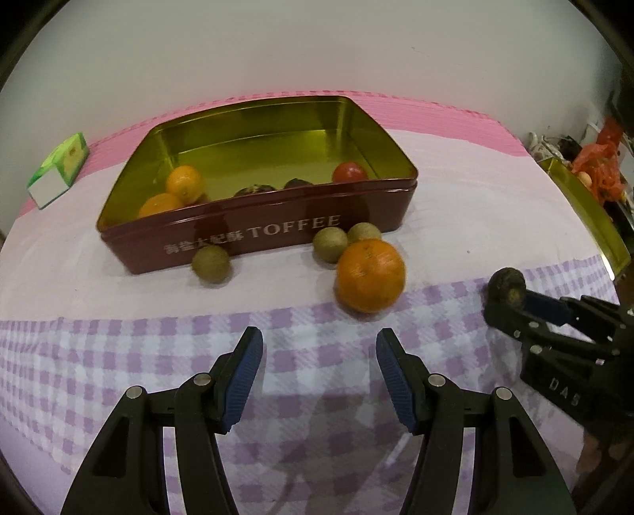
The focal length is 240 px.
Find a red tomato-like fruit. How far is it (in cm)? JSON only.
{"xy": [348, 172], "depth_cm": 18.0}
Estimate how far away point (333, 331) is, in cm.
14.1
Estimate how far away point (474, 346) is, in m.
0.135
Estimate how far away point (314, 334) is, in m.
0.140
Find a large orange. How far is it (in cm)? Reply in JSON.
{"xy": [161, 203], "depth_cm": 15.1}
